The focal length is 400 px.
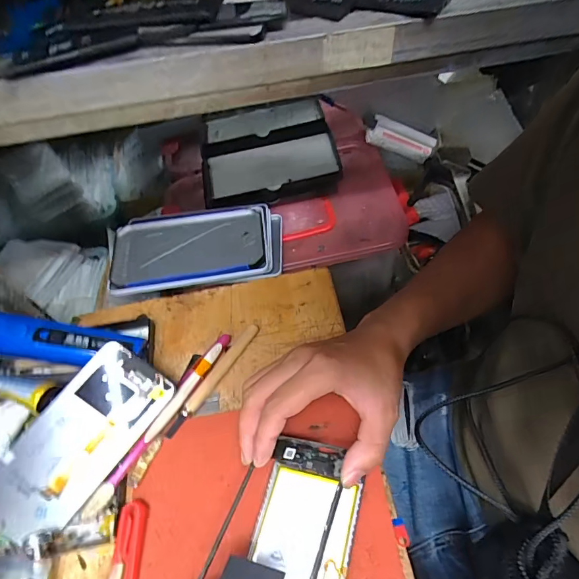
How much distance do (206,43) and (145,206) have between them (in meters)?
0.447

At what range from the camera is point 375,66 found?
298mm

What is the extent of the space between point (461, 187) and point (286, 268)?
284 mm

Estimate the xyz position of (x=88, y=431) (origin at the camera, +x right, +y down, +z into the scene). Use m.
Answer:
(-0.164, 0.119, 0.344)

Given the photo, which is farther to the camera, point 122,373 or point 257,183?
point 257,183

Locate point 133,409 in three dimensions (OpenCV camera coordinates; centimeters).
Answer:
(-13.2, 10.4, 35.4)

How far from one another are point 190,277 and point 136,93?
21.3 cm

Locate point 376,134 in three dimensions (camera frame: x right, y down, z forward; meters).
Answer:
(0.124, -0.214, 0.574)

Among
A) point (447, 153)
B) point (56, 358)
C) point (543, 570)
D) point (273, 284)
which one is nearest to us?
point (543, 570)

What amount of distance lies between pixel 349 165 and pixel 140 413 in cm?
42.8

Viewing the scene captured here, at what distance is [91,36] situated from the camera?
284 millimetres

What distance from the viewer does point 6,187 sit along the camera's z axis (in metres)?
0.713

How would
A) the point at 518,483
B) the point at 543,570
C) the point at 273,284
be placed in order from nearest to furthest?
the point at 543,570 < the point at 518,483 < the point at 273,284

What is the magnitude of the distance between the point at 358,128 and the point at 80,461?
54.9 centimetres

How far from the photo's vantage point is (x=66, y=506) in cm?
32.7

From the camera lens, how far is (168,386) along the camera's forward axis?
1.188ft

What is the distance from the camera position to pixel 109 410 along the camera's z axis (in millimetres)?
350

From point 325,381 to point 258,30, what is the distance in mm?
235

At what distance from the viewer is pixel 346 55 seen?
0.947 ft

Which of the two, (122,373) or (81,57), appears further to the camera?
(122,373)

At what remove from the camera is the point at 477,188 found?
0.430 metres

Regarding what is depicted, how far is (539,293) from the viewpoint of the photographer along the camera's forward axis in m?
0.306
